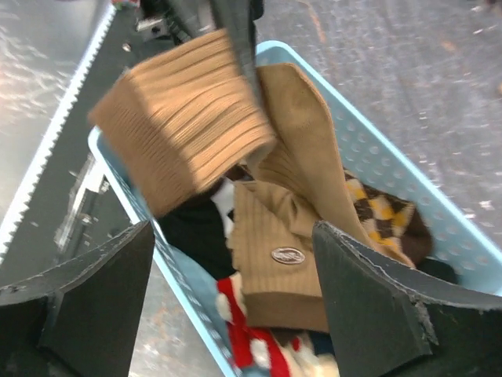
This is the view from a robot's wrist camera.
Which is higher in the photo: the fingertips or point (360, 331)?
the fingertips

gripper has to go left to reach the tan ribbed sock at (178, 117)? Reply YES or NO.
YES

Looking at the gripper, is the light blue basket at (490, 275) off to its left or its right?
right

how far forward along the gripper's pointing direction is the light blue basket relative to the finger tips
2.8cm

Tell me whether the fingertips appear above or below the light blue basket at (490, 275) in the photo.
above

